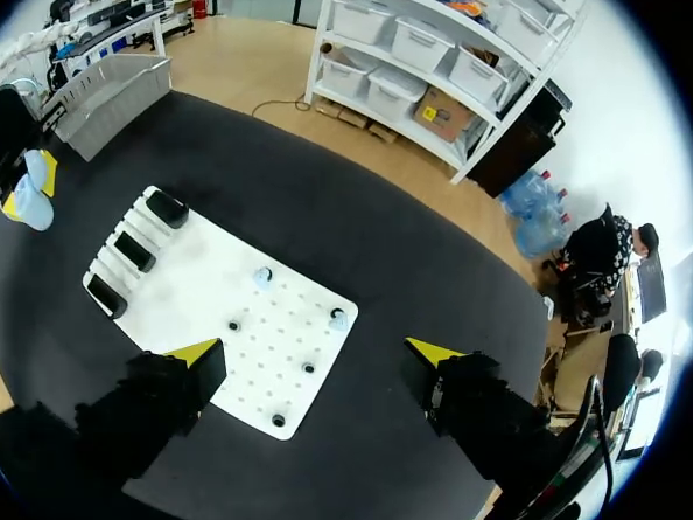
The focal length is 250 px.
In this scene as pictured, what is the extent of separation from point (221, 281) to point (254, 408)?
12.9cm

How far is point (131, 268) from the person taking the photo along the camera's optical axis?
0.193 m

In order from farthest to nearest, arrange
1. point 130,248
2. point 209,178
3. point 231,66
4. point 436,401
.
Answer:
1. point 231,66
2. point 209,178
3. point 130,248
4. point 436,401

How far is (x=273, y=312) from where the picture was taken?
8.92 inches

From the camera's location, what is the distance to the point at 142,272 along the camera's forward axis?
7.73 inches

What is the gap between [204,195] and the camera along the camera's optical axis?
10.06 inches

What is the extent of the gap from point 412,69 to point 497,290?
48.18 inches

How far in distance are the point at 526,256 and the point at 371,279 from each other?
180.1cm

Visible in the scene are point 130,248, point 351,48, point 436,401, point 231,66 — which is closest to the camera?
point 436,401

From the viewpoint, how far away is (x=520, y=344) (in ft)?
1.004

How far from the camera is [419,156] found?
152.3cm

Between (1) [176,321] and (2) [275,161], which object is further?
(2) [275,161]

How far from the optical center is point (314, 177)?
305 mm

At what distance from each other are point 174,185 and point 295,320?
230 millimetres

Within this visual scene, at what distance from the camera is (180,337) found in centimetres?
19.0

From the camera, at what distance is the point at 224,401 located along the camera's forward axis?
0.182 m

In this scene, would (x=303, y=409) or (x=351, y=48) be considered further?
(x=351, y=48)

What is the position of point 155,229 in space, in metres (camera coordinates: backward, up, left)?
(-0.215, 0.034, 0.213)

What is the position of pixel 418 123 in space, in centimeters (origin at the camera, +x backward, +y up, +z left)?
(-140.4, 89.1, -49.4)

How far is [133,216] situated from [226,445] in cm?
27.8

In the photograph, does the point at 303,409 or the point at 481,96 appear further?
the point at 481,96

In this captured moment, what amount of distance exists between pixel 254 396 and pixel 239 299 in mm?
96

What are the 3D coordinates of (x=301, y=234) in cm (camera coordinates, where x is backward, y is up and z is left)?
(-27.2, 2.9, 5.0)
